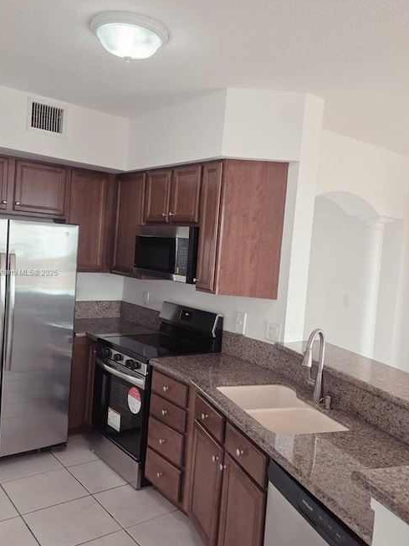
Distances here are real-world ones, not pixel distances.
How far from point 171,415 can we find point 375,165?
2.69m

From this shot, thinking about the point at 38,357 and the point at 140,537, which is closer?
the point at 140,537

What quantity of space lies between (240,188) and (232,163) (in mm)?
155

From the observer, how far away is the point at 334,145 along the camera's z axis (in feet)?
12.1

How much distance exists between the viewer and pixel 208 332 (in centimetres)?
338

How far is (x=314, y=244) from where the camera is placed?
483cm

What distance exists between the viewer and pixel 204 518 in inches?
95.3

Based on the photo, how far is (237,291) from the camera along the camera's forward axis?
9.73 ft

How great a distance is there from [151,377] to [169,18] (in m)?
1.99

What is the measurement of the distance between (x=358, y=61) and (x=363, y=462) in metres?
1.80

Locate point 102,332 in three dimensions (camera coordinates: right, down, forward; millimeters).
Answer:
(-790, 464, 3704)

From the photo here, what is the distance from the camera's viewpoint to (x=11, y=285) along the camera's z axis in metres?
3.16

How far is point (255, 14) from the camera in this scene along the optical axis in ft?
6.28

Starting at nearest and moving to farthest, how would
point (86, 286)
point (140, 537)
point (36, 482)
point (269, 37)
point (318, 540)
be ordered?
point (318, 540), point (269, 37), point (140, 537), point (36, 482), point (86, 286)

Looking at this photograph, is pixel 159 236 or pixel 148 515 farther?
pixel 159 236

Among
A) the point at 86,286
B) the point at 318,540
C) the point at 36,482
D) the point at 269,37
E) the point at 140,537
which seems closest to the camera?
the point at 318,540

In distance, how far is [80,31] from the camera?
2.20 m

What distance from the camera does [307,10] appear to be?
6.04 feet

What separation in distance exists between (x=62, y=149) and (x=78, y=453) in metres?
2.25

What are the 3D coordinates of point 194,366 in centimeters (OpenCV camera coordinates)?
(-6, 57, 291)

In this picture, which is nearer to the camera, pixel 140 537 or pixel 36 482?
pixel 140 537

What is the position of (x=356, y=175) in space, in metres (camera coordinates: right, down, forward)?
(1.25, -0.80, 3.86)

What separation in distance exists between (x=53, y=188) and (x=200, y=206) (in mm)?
1320
